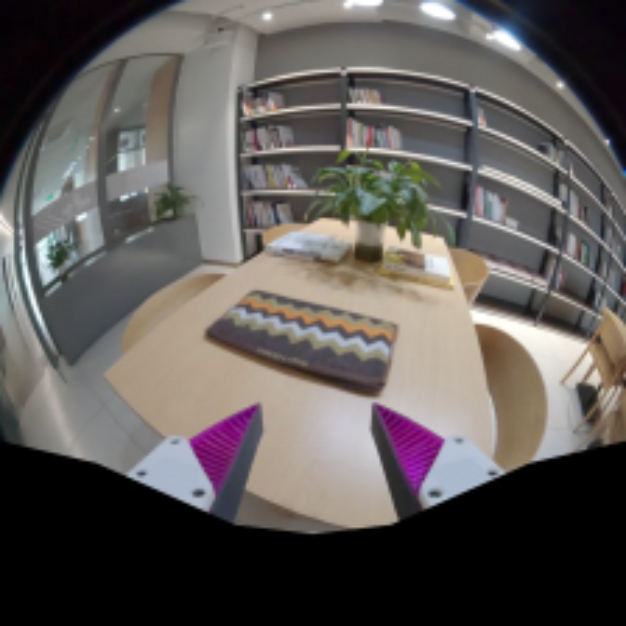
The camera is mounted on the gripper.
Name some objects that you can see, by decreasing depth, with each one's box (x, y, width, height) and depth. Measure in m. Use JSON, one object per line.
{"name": "green potted plant", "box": [156, 184, 40, 37], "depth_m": 2.065}
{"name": "wooden chair", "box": [263, 224, 42, 22], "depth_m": 1.137}
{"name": "wooden chair", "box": [450, 249, 39, 58], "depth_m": 0.944}
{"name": "book", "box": [268, 232, 84, 31], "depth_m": 0.792}
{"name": "wooden chair", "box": [123, 274, 101, 78], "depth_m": 0.638}
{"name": "book", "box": [380, 246, 76, 45], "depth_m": 0.637}
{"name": "zigzag patterned mat", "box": [207, 291, 190, 100], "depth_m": 0.394}

